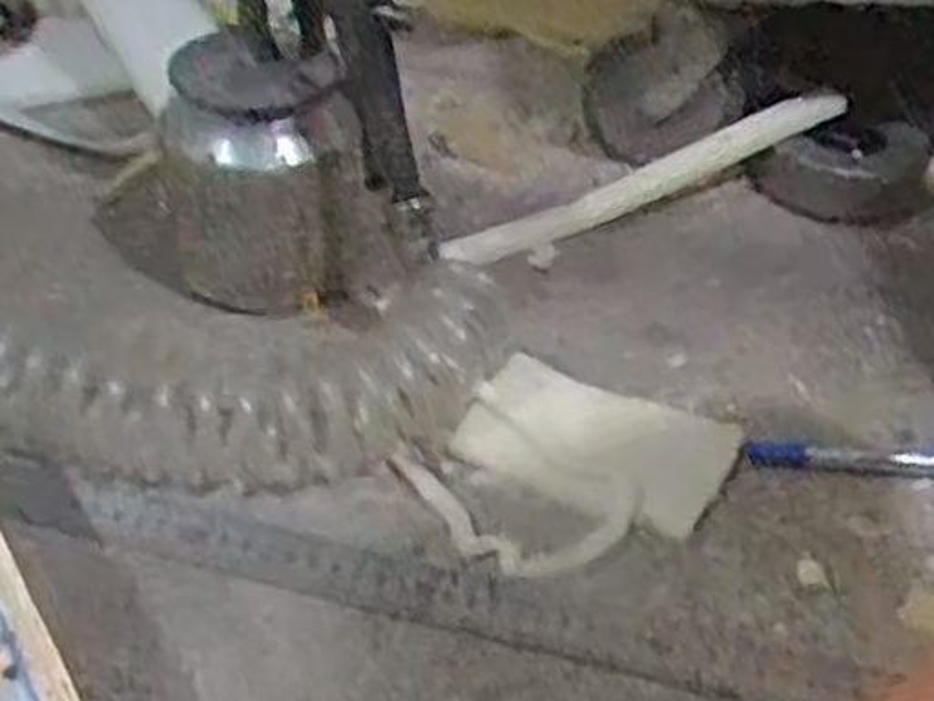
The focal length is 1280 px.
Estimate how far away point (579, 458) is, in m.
0.589
